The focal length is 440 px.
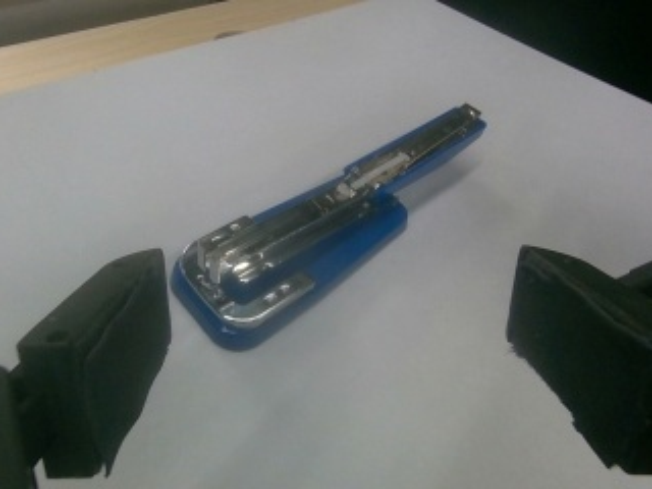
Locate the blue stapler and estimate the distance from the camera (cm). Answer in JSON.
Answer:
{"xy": [327, 239], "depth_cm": 22.2}

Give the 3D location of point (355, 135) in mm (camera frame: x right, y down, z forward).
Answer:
(20, -78, 320)

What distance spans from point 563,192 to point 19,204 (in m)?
0.343

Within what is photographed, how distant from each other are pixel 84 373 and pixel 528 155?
1.148 feet

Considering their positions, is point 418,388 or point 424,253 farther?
point 424,253

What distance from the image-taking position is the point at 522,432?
198 mm

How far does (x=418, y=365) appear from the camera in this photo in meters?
0.209

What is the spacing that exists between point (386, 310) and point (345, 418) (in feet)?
0.198

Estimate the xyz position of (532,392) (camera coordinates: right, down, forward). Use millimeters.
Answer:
(96, 69, 212)

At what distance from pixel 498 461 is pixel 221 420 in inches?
4.55

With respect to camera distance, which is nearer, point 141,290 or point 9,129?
point 141,290

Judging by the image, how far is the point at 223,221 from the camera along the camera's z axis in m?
0.243

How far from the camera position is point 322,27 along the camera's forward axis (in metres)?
0.428

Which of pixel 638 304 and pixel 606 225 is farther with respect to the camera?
pixel 606 225

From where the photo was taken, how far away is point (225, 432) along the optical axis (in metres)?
0.172

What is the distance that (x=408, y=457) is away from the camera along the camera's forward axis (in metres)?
0.181

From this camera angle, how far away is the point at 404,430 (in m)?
0.187

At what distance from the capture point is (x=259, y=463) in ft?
0.549
